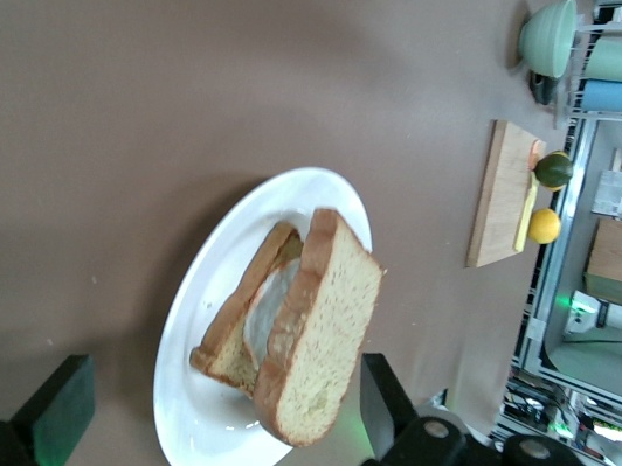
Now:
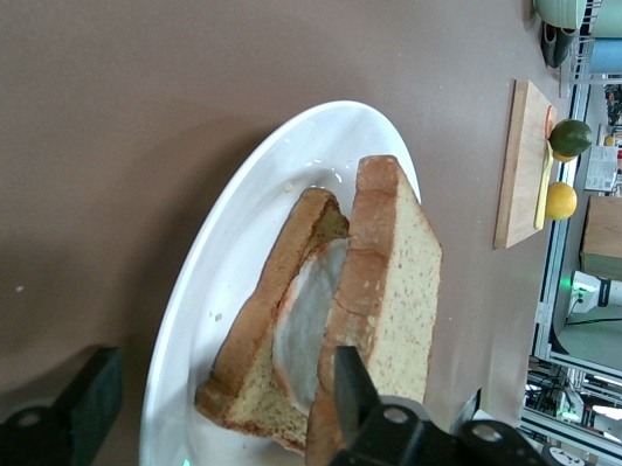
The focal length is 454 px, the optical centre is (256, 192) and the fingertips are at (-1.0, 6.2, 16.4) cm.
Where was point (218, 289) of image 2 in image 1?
[210, 287]
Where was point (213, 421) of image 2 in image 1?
[200, 371]
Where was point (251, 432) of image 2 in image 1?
[225, 382]
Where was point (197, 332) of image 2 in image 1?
[194, 313]
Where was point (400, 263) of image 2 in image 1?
[333, 281]
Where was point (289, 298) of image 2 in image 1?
[257, 297]
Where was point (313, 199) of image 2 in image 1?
[282, 230]
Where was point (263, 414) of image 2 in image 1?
[234, 371]
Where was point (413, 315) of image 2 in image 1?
[342, 316]
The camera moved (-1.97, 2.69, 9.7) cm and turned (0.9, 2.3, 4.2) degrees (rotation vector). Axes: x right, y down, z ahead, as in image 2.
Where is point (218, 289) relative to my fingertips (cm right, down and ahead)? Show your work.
Match in image 1: (210, 287)
Lens distortion: small
Without the rotation = (210, 287) rotated by (-0.9, -2.3, -4.2) degrees = (199, 299)
Shift in x = 199 - 218 = -19 px
Pixels from centre = 199 - 256 = -57 px
Depth = (focal length * move right - pixels from centre * move ahead) / shift = (454 * (-1.97) - (-57) * 9.7) / (-19) = (-894.38 - (-552.9)) / (-19) = -341.48 / (-19) = 18.0 cm
Right of the camera = (x - centre x) * depth / focal length = (218 - 256) * 18.0 / 454 = -1.5 cm
Down from the camera = (y - centre y) * depth / focal length = (289 - 192) * 18.0 / 454 = 3.8 cm
Offset = (right, down, depth) - fingertips = (-1.5, 3.8, 18.0) - (-1.0, 6.2, 16.4) = (-0.5, -2.4, 1.6) cm
Between the fingers? no
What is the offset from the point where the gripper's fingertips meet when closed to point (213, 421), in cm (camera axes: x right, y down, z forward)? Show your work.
Match in image 1: (200, 371)
Lens distortion: small
Without the rotation = (200, 371) rotated by (-0.9, -2.3, -4.2) degrees = (195, 385)
Shift in y = 385 - 421 = -36 px
Pixels from centre = 385 - 192 = 193 px
Depth = (focal length * move down - pixels from centre * move ahead) / shift = (454 * 2.69 - 193 * 9.7) / (-36) = (1221.26 - 1872.1) / (-36) = -650.84 / (-36) = 18.1 cm
Right of the camera = (x - centre x) * depth / focal length = (213 - 256) * 18.1 / 454 = -1.7 cm
Down from the camera = (y - centre y) * depth / focal length = (421 - 192) * 18.1 / 454 = 9.1 cm
Offset = (right, down, depth) - fingertips = (-1.7, 9.1, 18.1) - (-1.0, 6.2, 16.4) = (-0.7, 2.9, 1.7) cm
Between the fingers? no
